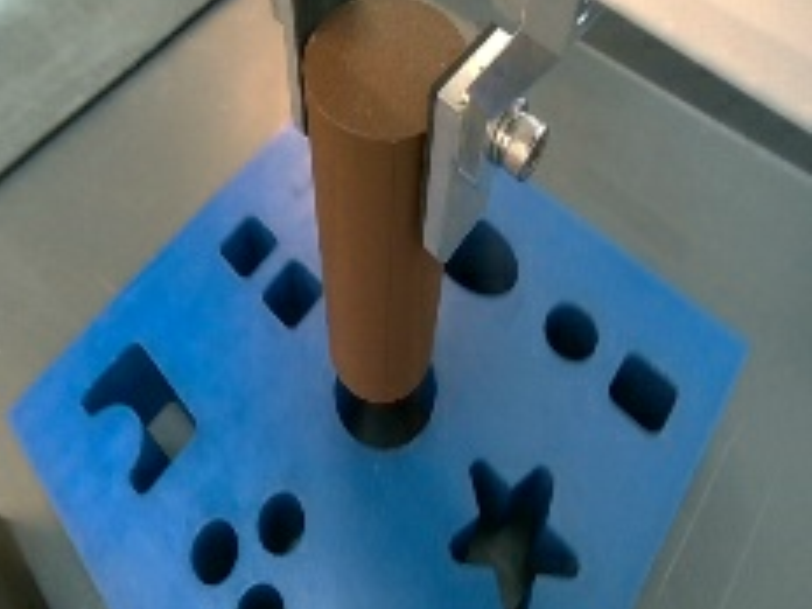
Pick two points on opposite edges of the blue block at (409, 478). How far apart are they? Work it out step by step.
Real size: about 24.4 cm
Opposite edges: (88, 329), (637, 584)
Size in pixels = sqrt((637 - 88)^2 + (584 - 329)^2) = 605 px
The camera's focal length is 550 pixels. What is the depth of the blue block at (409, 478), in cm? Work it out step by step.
Depth = focal length * real size / size in pixels = 550 * 24.4 / 605 = 22.2 cm
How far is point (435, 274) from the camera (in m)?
0.158
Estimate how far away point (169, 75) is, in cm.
41.2
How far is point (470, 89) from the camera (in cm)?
11.0
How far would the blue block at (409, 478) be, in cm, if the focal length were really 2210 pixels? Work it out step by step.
Depth = focal length * real size / size in pixels = 2210 * 24.4 / 605 = 89.1 cm
